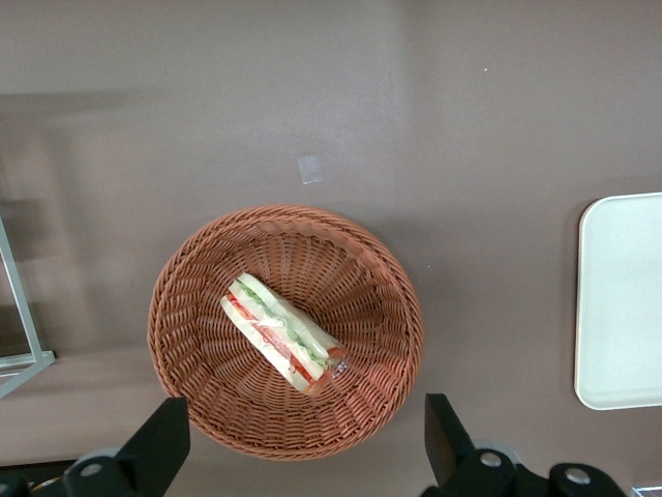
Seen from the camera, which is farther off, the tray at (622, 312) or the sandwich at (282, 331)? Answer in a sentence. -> Comparing how far the tray at (622, 312) and the sandwich at (282, 331) are from the camera, the farther is the tray.
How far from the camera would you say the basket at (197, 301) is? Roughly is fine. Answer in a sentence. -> The camera is separated from the basket at (197, 301) by 47 cm.
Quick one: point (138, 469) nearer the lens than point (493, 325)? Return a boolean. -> true
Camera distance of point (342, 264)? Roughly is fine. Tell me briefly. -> Looking through the camera, point (342, 264) is about 45 cm away.
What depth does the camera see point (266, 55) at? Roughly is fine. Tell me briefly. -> The image puts point (266, 55) at a depth of 43 cm.
